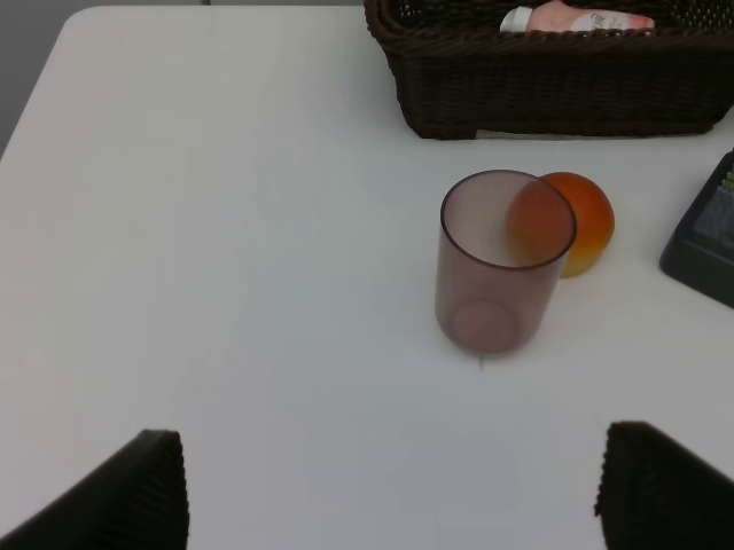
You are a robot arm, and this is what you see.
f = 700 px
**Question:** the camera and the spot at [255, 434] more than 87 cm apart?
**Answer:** Nope.

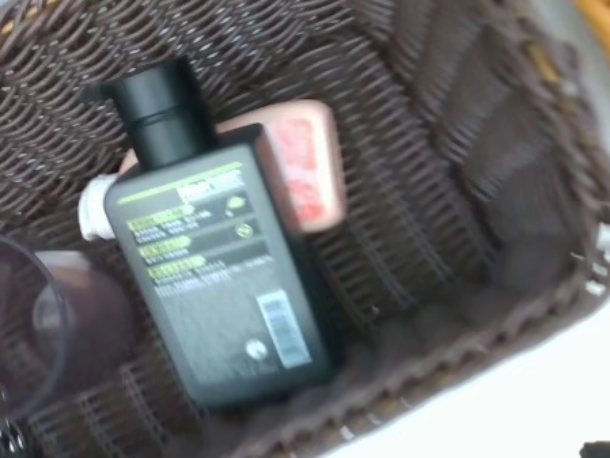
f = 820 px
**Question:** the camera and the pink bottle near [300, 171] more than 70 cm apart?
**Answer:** Nope.

